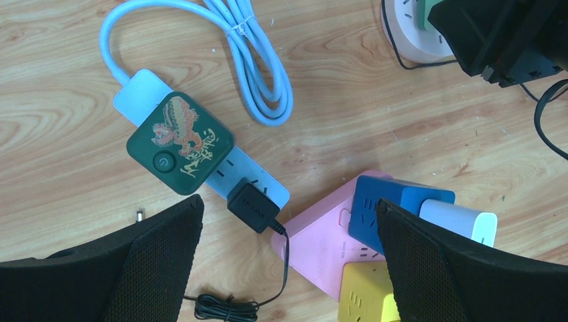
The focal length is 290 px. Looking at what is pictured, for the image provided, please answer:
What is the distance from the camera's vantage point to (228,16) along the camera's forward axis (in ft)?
0.831

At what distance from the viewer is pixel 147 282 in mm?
92

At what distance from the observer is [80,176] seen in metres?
0.268

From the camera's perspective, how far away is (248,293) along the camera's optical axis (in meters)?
0.303

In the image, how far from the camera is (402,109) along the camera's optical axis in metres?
0.314

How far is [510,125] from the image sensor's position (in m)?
0.337

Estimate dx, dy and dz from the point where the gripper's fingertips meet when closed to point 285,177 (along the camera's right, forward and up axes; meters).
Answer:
(-0.004, 0.150, 0.005)

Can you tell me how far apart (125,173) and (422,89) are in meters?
0.318

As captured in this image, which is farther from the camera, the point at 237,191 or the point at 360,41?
the point at 360,41

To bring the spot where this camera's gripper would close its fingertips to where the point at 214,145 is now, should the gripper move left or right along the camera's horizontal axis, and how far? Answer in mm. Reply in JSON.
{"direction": "left", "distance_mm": 51}

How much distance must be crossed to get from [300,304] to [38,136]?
303 millimetres

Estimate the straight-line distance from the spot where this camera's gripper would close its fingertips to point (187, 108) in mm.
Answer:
98

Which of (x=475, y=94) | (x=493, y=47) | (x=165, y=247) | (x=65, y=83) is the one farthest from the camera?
(x=475, y=94)

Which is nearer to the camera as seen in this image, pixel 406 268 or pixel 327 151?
pixel 406 268

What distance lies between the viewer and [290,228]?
0.268m

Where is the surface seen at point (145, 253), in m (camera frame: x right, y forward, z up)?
(-0.045, 0.091, -0.028)

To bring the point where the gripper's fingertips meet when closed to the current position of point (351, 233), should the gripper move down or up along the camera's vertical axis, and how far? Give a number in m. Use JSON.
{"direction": "down", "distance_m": 0.045}

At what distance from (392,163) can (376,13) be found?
159 millimetres

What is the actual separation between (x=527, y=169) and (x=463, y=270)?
36.8 centimetres

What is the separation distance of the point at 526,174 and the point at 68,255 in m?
0.439

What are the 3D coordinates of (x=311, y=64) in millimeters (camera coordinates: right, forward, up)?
(22, 294, 101)

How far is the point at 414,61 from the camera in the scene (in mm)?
308

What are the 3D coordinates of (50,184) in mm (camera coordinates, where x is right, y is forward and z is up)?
(-221, 264, -19)

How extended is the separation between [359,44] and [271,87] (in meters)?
0.103

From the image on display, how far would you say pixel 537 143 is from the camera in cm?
34.5

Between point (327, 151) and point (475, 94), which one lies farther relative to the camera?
point (475, 94)

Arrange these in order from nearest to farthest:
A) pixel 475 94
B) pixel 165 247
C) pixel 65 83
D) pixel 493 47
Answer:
1. pixel 165 247
2. pixel 493 47
3. pixel 65 83
4. pixel 475 94
